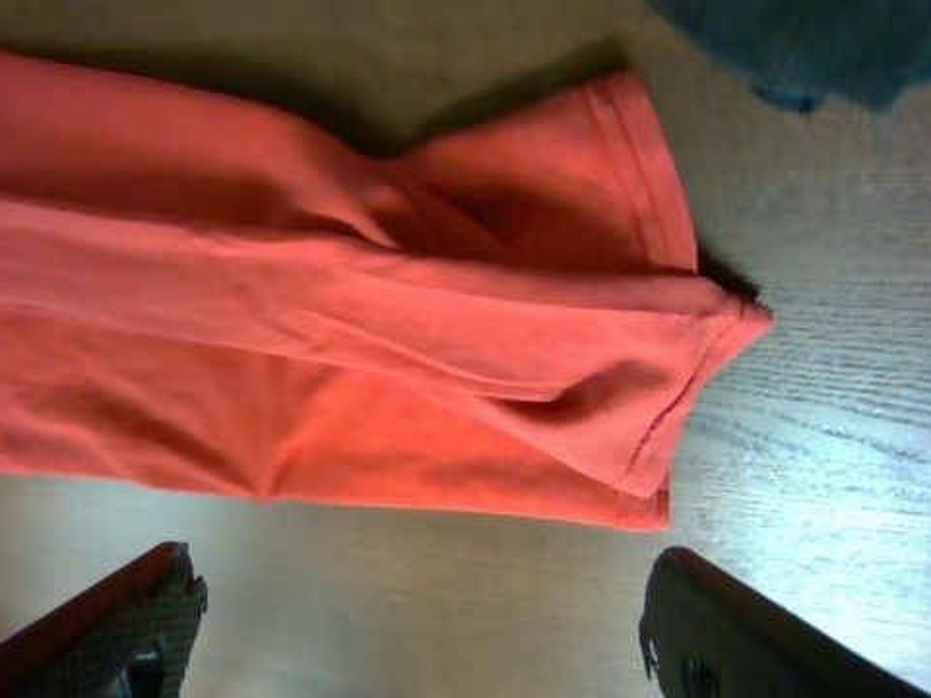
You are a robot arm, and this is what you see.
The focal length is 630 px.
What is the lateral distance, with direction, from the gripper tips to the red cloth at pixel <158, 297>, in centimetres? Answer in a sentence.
To line the gripper up with the red cloth at pixel <158, 297>, it needs to move 9.5 cm to the left.
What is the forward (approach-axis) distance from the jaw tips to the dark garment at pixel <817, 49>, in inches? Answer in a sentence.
Along the tool axis, the dark garment at pixel <817, 49> sits beyond the tool tip by 2.8 in.
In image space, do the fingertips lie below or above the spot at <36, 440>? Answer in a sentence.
The fingertips appear below the spot at <36, 440> in the image.
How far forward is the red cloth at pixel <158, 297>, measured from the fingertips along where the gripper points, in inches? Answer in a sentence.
The approach depth from the fingertips to the red cloth at pixel <158, 297> is about 5.5 in.
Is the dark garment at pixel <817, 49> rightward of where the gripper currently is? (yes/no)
yes
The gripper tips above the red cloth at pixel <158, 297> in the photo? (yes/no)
No.
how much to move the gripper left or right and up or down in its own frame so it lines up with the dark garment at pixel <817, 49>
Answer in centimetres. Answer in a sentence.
To center the dark garment at pixel <817, 49> on the tool axis, the gripper moves 8.1 cm to the right and 7.4 cm up.
